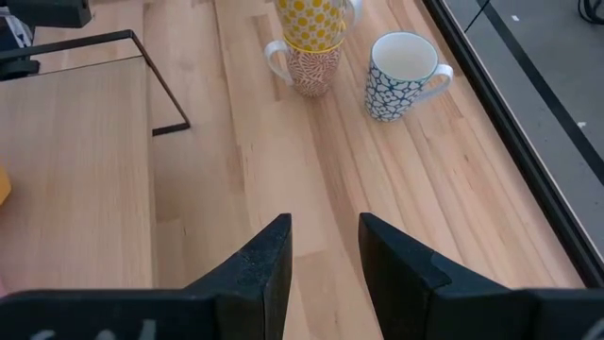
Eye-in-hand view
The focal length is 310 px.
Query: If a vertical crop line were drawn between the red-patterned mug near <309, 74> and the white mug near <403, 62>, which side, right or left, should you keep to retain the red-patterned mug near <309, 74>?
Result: Left.
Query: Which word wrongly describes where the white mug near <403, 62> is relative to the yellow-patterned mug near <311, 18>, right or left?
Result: Left.
